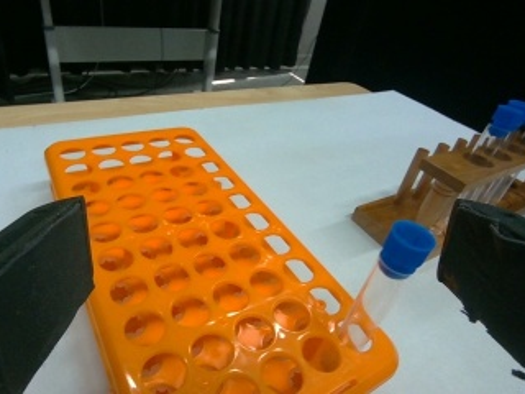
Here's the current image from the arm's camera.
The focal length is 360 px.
(1) Please estimate the real-world length of the blue cap at <409, 245>, taking its longest visible dimension. Use cm.
Solution: 2.3
(2) gripper aperture needed for the blue cap at <409, 245>? Use cm.
Solution: 1.5
